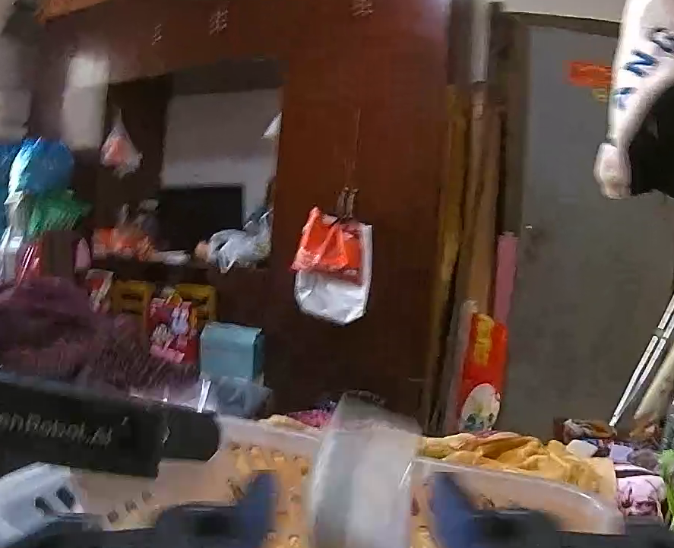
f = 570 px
(1) How far away does the point at (521, 210) sit from the point where this was shot? (in metres) Round it. Leave out the unit.
Solution: 2.5
(2) Is it more than 4 metres from the camera to the point at (520, 359)?
Solution: no
(3) What's the distance to the point at (447, 244) from the camera position? (in metres) Round it. Leave out the unit.
Solution: 2.5
(4) Tell me if the point at (58, 312) is nearer to the camera than 3 metres.
Solution: yes
(5) Using depth, how far is the point at (447, 244) from the point at (98, 76)? (in metres) Round it. Leave out the unit.
Solution: 2.3
(6) hey which is further back, the point at (635, 274) or the point at (480, 33)
Solution: point at (480, 33)
(7) What distance separates the point at (98, 76) from the camera? (in metres) Round it. Leave out the unit.
Solution: 3.1
(8) What is the Euclidean distance between the point at (635, 274) and the point at (58, 312)? (in metres) Round it. Leave out the unit.
Solution: 2.3
